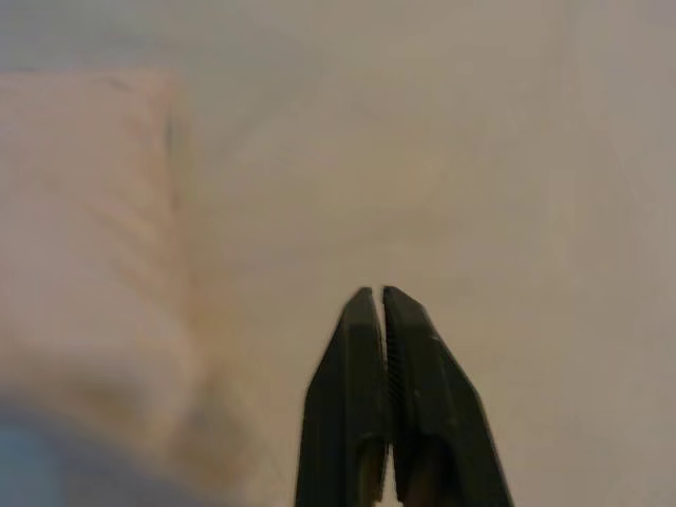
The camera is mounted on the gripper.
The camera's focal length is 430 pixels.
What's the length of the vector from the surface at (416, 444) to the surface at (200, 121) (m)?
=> 0.268 m
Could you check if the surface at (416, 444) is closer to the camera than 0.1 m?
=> yes
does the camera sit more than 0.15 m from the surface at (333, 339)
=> no
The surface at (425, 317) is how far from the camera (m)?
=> 0.086 m
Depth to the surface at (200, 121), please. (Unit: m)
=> 0.287 m
